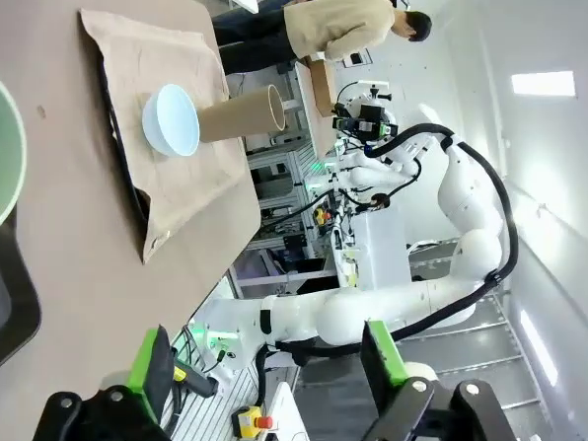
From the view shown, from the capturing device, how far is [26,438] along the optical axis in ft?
0.738

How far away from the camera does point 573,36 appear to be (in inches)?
62.89

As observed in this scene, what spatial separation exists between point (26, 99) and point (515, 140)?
3.618 meters

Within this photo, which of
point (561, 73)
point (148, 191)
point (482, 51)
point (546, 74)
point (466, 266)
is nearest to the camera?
point (148, 191)

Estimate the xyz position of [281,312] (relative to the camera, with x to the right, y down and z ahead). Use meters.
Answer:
(-0.028, 0.210, 0.803)

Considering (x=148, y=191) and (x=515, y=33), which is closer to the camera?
(x=148, y=191)

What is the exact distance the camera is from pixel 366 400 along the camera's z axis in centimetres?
311.0

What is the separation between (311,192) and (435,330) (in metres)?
2.377

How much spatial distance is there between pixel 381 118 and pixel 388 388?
800mm

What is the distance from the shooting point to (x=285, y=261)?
9.884 feet

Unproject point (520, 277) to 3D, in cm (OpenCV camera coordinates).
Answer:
(233.8, 58.1, 315.6)

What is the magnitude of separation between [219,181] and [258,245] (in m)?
1.783

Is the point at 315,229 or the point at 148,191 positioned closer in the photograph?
the point at 148,191

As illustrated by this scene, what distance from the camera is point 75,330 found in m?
0.331

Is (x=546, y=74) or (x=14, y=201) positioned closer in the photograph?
(x=14, y=201)

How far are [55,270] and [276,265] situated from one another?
2.757 meters

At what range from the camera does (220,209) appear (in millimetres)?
733

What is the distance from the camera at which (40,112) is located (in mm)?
320

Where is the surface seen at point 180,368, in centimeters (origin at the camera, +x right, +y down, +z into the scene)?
(-22.8, 29.6, 65.1)

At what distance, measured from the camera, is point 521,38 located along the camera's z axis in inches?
91.13

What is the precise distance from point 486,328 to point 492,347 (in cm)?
28.5

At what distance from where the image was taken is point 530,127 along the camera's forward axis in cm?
257.0

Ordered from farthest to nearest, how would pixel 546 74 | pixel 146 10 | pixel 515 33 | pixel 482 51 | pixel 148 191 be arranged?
pixel 482 51, pixel 515 33, pixel 546 74, pixel 146 10, pixel 148 191
